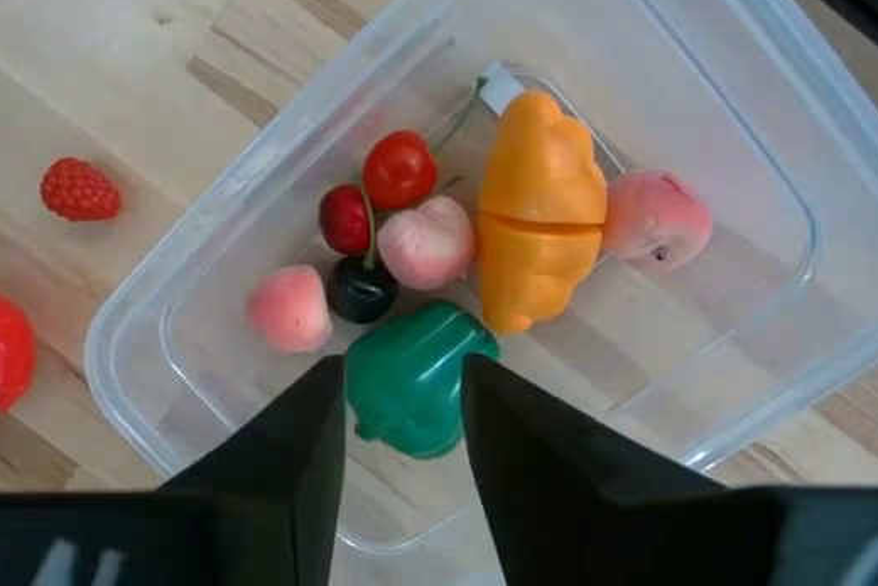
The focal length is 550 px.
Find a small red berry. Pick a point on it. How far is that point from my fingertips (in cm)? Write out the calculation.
Where the fingertips would meet: at (412, 376), depth ≈ 10.9 cm
Small red berry: at (78, 191), depth ≈ 20.3 cm
Ahead = object depth - fingertip depth = 20.3 - 10.9 = 9.4 cm
Right of the fingertips ≈ -11.5 cm
Down from the fingertips ≈ -5.3 cm
Total distance = √(ahead² + right² + down²) = √(9.4² + (-11.5)² + (-5.3)²) = 15.8 cm
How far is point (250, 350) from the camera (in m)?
0.230
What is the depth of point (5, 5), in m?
0.208
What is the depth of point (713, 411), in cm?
20.9
